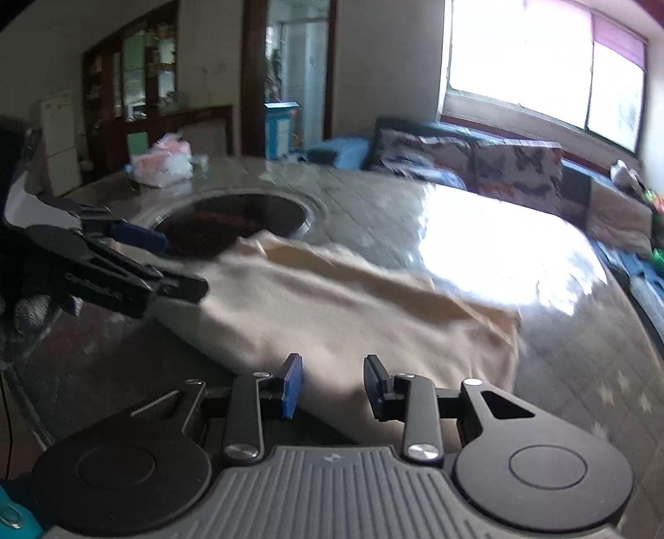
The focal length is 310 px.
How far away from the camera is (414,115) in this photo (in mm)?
1868

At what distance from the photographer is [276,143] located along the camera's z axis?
3251 mm

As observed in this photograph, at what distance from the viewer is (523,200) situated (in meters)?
1.59

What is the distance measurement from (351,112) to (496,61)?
4.912 feet

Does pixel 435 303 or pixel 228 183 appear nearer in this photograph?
pixel 435 303

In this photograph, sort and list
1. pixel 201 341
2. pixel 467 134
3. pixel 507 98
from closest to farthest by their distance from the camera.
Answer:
pixel 201 341 → pixel 467 134 → pixel 507 98

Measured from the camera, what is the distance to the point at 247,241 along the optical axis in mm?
297

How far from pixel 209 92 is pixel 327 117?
121.4 cm

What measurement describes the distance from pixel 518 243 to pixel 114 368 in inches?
20.21

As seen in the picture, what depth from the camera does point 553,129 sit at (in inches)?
74.68

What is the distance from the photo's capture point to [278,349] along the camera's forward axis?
7.33 inches

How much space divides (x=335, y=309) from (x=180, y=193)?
449 millimetres

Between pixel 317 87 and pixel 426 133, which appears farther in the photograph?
pixel 317 87

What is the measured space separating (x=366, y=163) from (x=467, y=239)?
1.58 meters

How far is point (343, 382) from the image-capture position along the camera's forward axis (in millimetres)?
163

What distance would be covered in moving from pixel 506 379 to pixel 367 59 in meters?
2.30

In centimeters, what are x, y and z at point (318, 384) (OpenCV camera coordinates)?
(-0.8, 5.2, 16.2)

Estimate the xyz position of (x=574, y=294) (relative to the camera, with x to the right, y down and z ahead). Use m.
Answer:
(0.300, 0.008, 0.297)

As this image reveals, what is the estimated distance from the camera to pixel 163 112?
7.294ft

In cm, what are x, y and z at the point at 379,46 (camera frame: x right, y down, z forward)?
(32.8, -169.4, 165.0)

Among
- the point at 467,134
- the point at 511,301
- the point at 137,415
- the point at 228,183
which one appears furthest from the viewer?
the point at 467,134

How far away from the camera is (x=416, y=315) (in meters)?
0.23

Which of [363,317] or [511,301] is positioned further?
[511,301]
